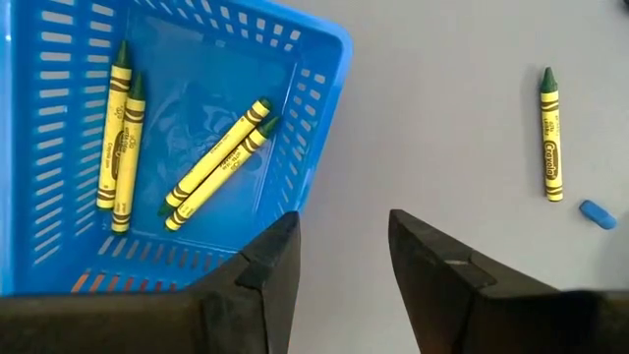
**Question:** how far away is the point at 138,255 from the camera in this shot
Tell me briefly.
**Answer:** I'd estimate 18.2 cm.

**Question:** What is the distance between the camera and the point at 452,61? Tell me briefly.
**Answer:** 18.2 cm or so.

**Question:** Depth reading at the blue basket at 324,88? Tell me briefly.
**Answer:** Maybe 12.8 cm.

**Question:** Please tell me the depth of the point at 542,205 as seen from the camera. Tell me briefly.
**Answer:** The camera is 22.4 cm from the point at 542,205.

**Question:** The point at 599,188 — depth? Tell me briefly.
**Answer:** About 22.5 cm from the camera.

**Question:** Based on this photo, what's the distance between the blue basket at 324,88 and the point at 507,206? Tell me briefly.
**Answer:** Estimated: 17.0 cm.

